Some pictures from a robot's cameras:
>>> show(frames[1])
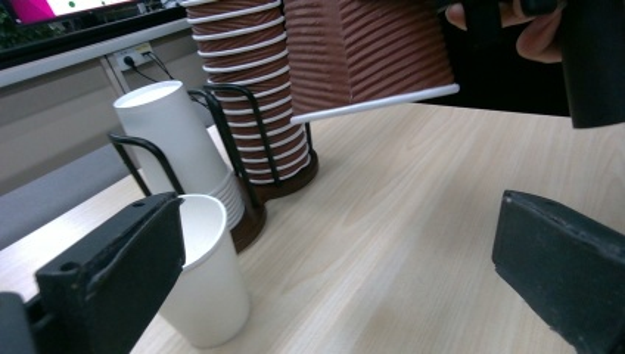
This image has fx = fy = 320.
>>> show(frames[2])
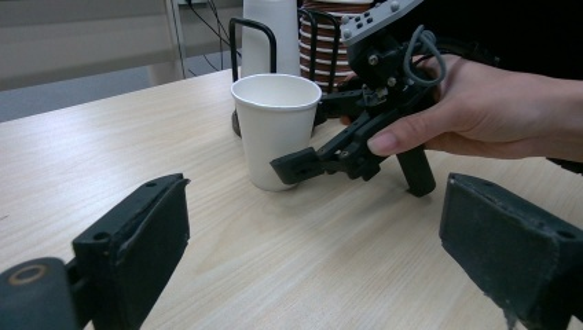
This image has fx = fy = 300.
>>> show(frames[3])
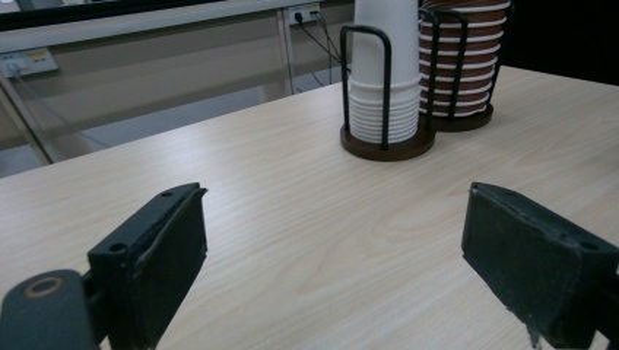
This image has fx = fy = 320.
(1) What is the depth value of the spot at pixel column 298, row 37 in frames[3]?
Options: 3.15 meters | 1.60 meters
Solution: 1.60 meters
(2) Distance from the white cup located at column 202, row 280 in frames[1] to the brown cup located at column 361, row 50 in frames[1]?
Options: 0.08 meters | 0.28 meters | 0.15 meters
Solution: 0.15 meters
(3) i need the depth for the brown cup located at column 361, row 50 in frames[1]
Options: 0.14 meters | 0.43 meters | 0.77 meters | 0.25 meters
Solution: 0.14 meters
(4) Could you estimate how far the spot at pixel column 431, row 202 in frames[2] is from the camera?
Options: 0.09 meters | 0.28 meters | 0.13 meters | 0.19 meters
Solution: 0.28 meters
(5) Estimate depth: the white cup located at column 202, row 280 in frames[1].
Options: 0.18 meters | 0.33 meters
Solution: 0.18 meters
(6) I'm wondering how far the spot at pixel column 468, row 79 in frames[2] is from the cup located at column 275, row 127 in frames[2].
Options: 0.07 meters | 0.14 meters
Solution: 0.14 meters
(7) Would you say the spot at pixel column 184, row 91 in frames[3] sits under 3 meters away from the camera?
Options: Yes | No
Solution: Yes
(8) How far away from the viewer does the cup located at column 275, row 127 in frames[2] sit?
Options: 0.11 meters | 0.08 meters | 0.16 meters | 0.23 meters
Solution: 0.23 meters
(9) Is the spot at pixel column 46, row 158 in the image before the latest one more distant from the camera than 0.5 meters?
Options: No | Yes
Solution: No
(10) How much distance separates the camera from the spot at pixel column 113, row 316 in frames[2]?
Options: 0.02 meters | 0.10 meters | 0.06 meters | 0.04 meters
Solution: 0.06 meters
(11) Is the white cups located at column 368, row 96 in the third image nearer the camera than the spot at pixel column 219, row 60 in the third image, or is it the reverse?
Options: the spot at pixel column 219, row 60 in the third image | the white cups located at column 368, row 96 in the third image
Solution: the white cups located at column 368, row 96 in the third image
